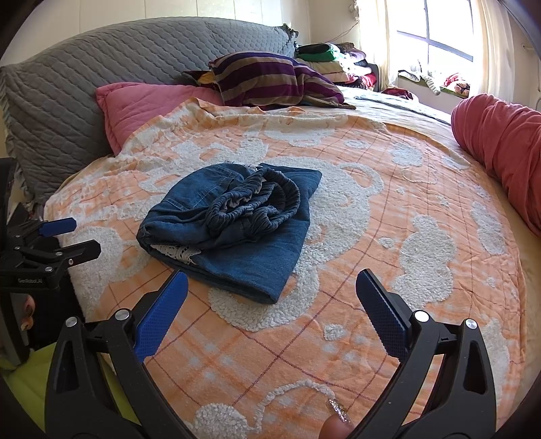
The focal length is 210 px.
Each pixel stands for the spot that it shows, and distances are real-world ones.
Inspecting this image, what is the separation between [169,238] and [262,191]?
11.5cm

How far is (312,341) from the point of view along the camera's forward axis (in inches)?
5.82

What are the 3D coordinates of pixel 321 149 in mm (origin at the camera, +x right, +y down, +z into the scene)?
(116, -148, 443)

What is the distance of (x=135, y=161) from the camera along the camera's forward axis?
47.4 centimetres

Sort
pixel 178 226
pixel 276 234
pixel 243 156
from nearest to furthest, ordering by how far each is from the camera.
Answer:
pixel 178 226, pixel 276 234, pixel 243 156

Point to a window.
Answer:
(440, 37)

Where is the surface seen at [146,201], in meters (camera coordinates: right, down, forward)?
(-0.226, -0.026, 0.336)

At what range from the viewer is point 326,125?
547 millimetres

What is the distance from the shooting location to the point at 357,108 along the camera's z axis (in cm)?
78.5

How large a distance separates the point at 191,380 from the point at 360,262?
0.685 ft

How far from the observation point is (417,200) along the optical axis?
29.7 centimetres

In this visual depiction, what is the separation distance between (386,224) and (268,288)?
0.196 meters

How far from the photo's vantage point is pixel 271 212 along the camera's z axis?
22.4cm

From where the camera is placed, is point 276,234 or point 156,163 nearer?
point 276,234

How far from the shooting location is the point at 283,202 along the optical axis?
0.247 meters

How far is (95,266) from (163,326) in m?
0.242

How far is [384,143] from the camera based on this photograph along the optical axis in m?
0.475

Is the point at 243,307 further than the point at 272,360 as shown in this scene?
Yes
